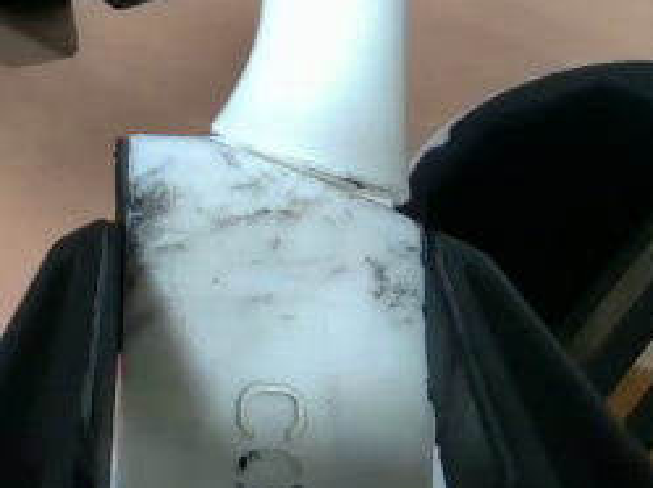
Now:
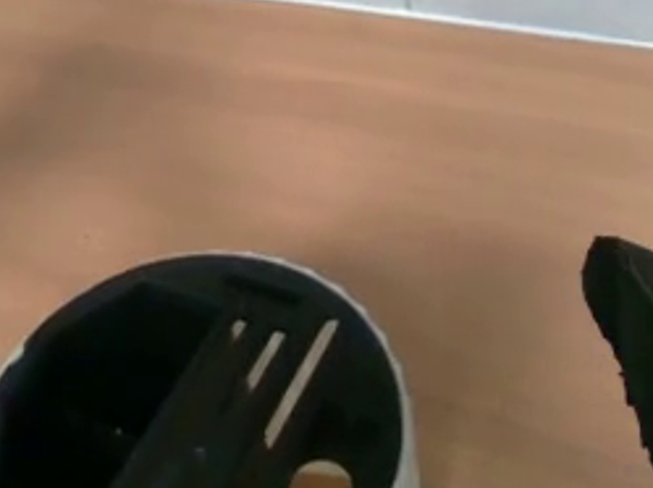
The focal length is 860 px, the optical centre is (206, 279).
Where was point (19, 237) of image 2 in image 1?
hidden
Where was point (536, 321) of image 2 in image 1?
out of view
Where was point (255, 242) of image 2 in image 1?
hidden
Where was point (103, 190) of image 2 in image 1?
hidden
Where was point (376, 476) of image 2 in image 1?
out of view
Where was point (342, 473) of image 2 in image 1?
out of view
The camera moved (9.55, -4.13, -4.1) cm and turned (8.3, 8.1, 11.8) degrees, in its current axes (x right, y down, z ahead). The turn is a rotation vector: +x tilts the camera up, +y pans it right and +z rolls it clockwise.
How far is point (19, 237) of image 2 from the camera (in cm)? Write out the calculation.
Same point in image 1: hidden, so can't triangulate
Estimated depth ≈ 67.8 cm
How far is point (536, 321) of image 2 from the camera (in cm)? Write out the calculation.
Same point in image 1: out of view, so can't triangulate
Estimated depth ≈ 51.8 cm
